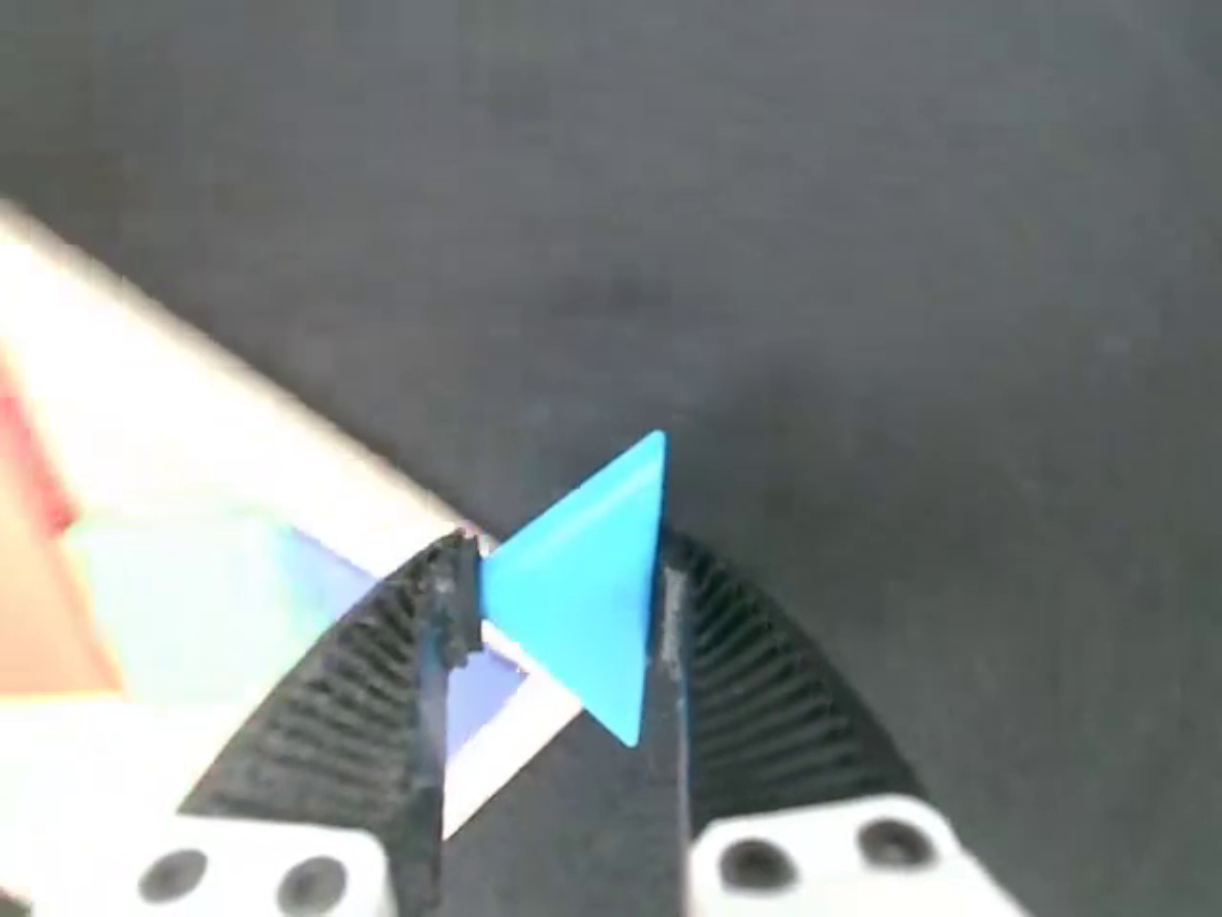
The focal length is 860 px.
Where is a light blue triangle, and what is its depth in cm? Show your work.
Location: (566, 587)
Endpoints: (481, 572), (652, 589)
Size in pixels = √((652 − 481)² + (589 − 572)²) = 172 px
True size ≈ 2.5 cm
Distance from the camera = focal length × true size / size in pixels = 860 × 2.5 / 172 = 12.5 cm
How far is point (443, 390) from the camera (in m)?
0.138
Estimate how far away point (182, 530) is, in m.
0.143
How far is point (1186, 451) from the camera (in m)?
0.140
